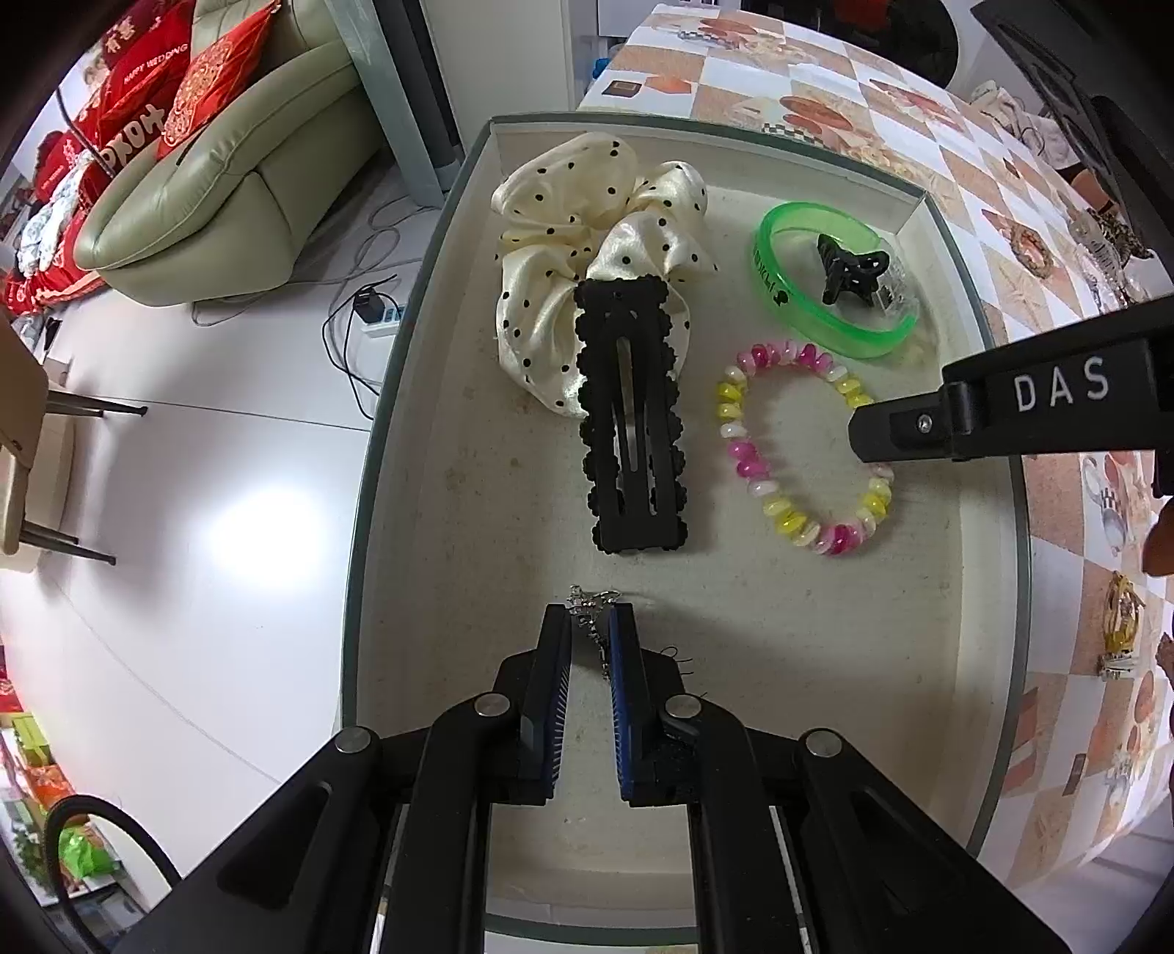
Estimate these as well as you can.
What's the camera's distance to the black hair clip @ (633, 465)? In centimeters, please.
Around 13.0 cm.
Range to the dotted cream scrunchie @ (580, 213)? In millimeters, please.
Depth: 125 mm.
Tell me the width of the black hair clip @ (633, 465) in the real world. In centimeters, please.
I'd put it at 2.5 cm.
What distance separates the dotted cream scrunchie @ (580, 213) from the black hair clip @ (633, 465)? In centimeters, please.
My estimate is 8.4 cm.
